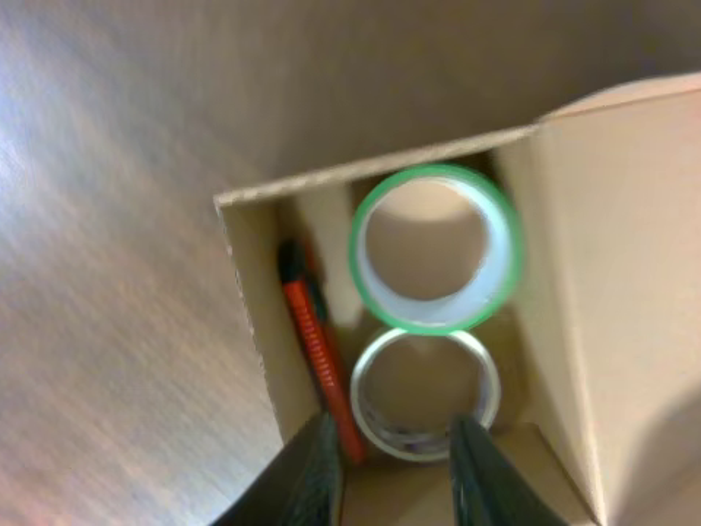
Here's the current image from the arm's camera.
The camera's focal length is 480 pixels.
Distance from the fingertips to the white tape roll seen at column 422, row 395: 23.0cm.
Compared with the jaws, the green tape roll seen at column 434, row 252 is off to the right.
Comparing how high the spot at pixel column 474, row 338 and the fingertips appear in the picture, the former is higher.
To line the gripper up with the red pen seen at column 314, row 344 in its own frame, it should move 4.9cm to the left and 9.1cm down.
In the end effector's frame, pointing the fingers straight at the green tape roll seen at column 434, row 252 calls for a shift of 2.4cm to the right and 4.9cm down.
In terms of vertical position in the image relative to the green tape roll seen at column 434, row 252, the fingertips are further down.
